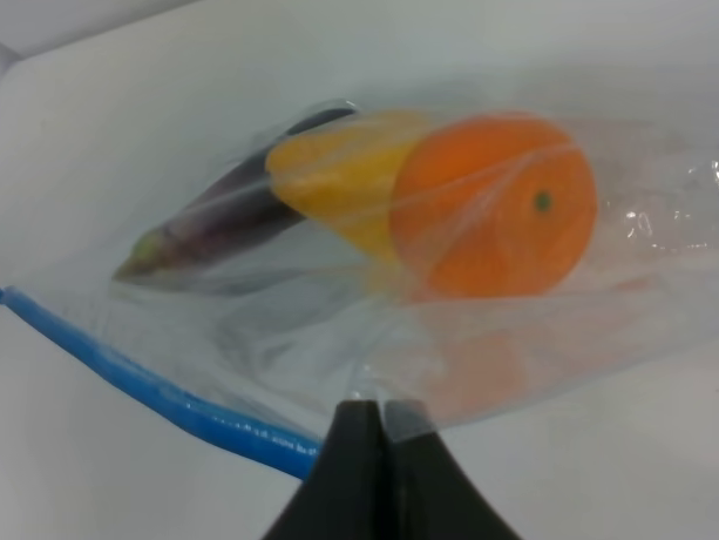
Q1. camera-to-pixel [184, 4] minus camera-to-pixel [633, 416]?
A1. ~32.1 cm

Q2. camera-to-pixel [110, 508] minus camera-to-pixel [653, 341]?
A2. ~15.5 cm

Q3. camera-to-pixel [534, 110] minus camera-to-pixel [697, 220]?
A3. ~6.0 cm

Q4. At what distance from the camera does pixel [623, 512] appear?
A4. ~25.1 cm

Q5. Between pixel [110, 508] and pixel [697, 220], what's the distance?
A5. ~35.0 cm

Q6. Can you measure pixel [534, 110] to pixel [653, 341]?
A6. ~12.4 cm

